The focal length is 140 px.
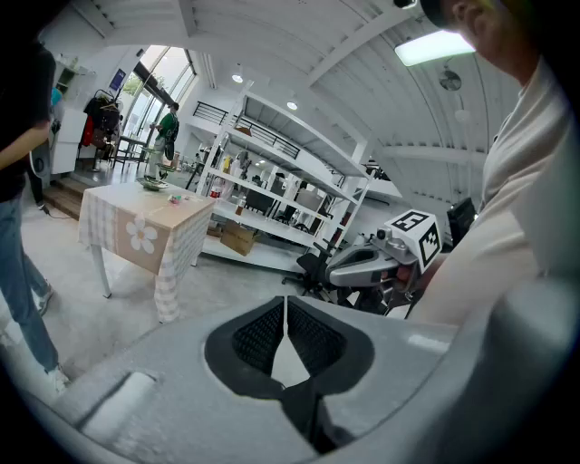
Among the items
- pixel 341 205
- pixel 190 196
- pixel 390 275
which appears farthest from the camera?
pixel 341 205

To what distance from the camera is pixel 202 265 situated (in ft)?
4.59

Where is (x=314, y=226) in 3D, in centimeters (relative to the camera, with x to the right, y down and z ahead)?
(92.4, -12.7, 440.9)

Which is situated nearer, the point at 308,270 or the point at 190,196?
the point at 190,196

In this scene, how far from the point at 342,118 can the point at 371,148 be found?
2.667 ft

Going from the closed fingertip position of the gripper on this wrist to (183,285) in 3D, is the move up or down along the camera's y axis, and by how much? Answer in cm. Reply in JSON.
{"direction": "down", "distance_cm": 46.3}

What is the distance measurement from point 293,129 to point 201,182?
4.002ft

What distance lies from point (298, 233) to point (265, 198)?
770mm

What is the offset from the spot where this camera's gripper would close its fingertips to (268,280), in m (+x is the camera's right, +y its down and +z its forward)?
(-0.245, 0.619, 1.641)

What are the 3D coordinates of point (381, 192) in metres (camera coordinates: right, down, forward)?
(3.306, -1.299, 4.114)

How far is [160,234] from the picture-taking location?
0.47m

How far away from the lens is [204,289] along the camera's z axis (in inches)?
45.19

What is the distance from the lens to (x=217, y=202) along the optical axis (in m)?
1.54

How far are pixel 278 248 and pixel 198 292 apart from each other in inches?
59.50

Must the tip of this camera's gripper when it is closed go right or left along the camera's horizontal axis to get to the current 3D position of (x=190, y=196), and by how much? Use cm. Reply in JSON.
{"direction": "left", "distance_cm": 80.1}

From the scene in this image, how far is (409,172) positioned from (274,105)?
328.2 centimetres

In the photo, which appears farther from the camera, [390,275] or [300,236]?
[300,236]

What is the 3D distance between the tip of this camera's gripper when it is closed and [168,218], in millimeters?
707

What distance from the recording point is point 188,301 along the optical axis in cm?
95.0

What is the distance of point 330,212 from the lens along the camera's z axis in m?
2.44

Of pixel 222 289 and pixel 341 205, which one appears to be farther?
pixel 341 205

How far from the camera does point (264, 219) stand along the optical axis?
1.83 m

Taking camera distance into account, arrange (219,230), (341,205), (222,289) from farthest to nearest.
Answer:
(341,205) > (219,230) > (222,289)

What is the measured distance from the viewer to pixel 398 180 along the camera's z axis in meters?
2.76

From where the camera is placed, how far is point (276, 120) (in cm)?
139.2

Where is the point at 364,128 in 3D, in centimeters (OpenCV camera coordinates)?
(140.2, -182.9, 193.1)

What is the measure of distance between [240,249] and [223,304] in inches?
27.86
